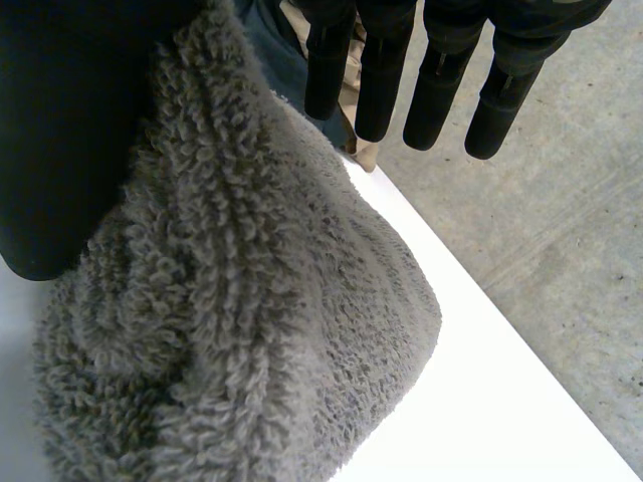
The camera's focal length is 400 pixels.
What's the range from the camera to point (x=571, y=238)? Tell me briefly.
Close to 569mm.
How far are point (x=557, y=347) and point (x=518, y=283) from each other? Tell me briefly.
The distance is about 102mm.
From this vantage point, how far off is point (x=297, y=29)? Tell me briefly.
I'd estimate 423mm.
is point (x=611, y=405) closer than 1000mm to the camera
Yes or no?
Yes.
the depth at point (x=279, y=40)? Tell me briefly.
Roughly 426mm from the viewpoint.
